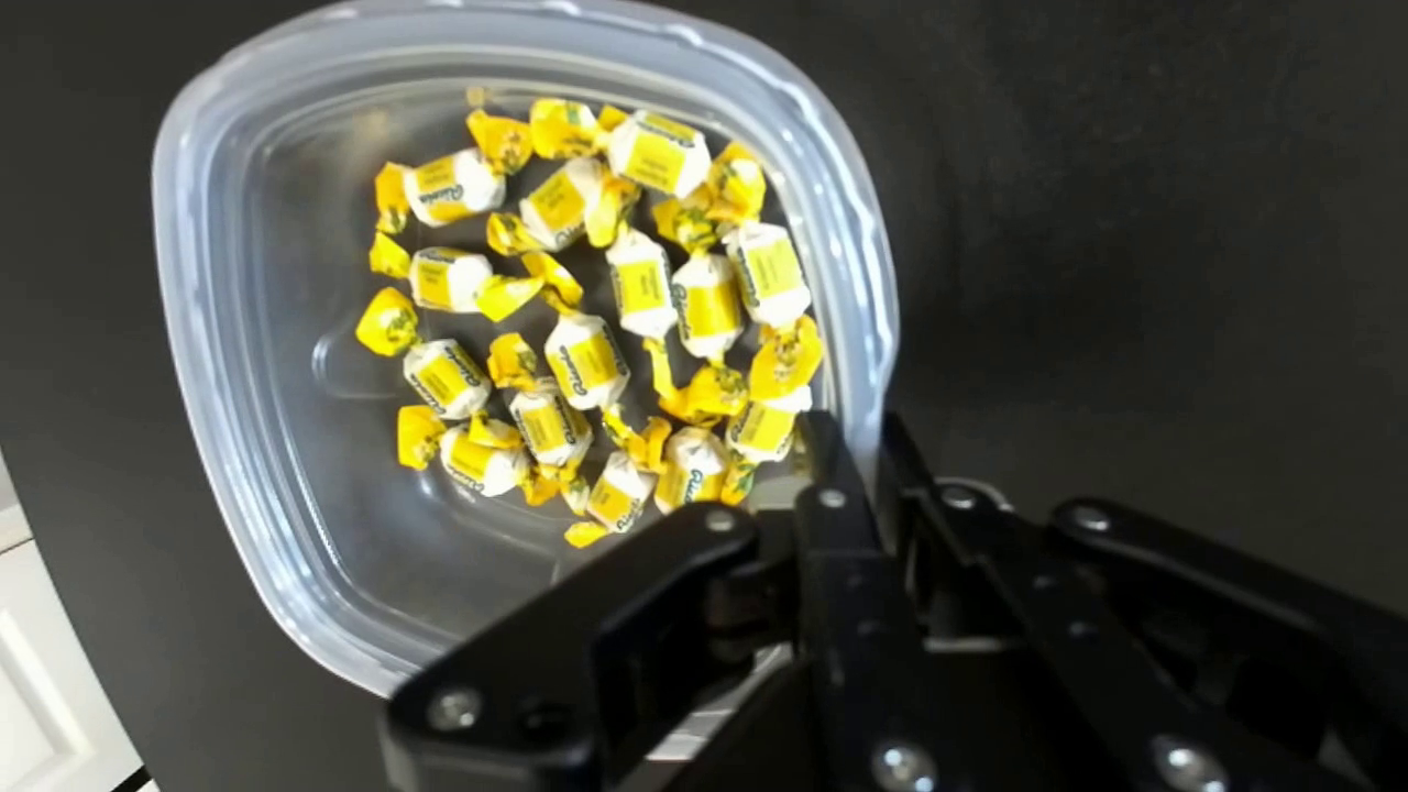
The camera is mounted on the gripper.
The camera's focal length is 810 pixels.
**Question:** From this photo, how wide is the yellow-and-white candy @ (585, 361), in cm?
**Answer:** 1.7 cm

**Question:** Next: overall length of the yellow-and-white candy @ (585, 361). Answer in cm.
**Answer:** 2.5 cm

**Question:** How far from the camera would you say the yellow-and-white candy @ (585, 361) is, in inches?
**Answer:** 7.9 in

